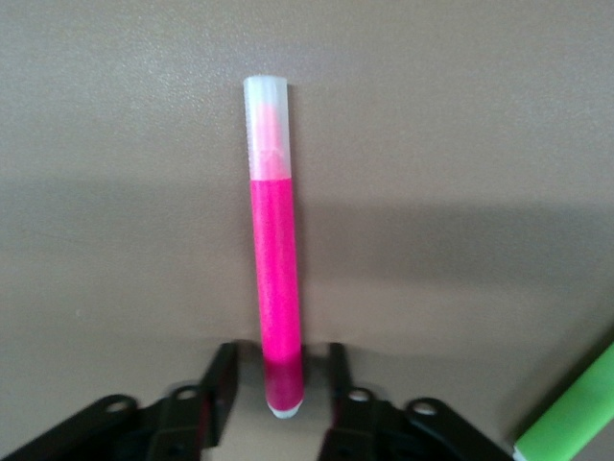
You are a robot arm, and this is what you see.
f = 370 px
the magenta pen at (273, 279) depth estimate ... 13.9 centimetres.
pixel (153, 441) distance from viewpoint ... 9.1 centimetres.
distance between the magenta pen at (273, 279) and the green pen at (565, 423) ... 12.6 centimetres.
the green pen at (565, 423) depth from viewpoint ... 14.3 centimetres.
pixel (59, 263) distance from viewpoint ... 15.9 centimetres.
